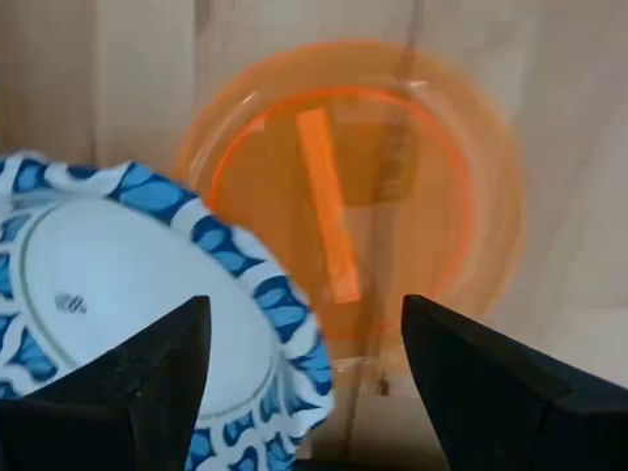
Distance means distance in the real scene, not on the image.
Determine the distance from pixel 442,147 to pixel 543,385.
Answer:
0.142 metres
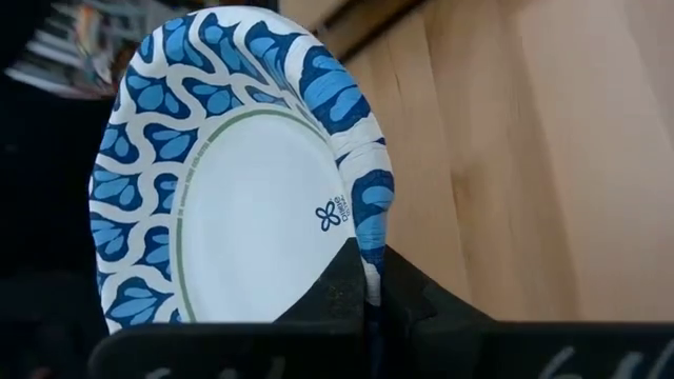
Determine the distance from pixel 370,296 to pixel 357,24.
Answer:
0.213 metres
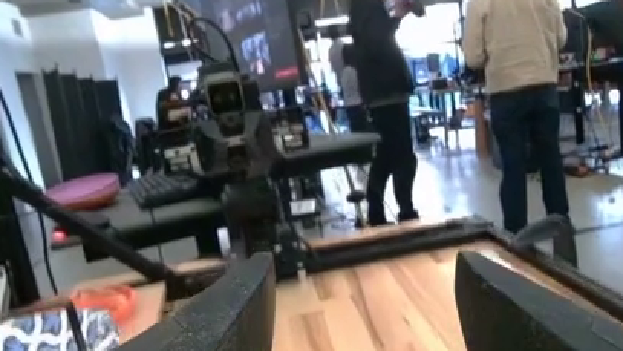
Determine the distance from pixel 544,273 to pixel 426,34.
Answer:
5.354 metres
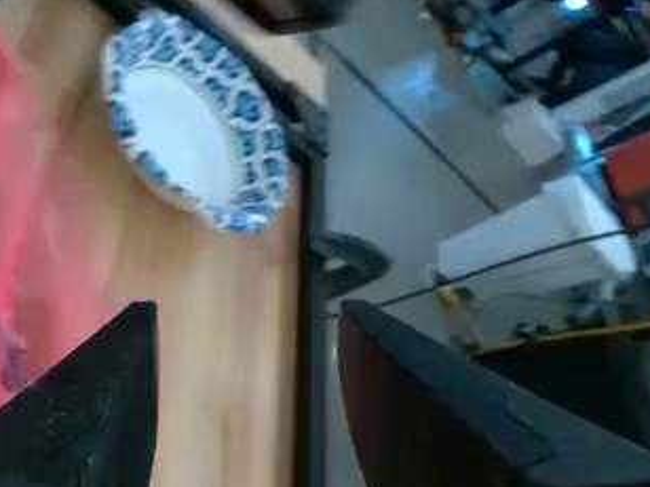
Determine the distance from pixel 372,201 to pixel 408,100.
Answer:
0.925 metres
